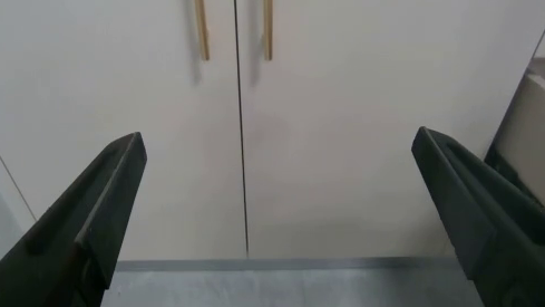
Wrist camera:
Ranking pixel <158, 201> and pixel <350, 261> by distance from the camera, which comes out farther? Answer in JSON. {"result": "pixel <350, 261>"}
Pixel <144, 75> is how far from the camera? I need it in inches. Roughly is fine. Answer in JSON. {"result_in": 18}
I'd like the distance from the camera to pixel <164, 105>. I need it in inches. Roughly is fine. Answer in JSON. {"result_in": 20}
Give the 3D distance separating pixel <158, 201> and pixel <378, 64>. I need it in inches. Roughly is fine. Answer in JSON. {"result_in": 16}
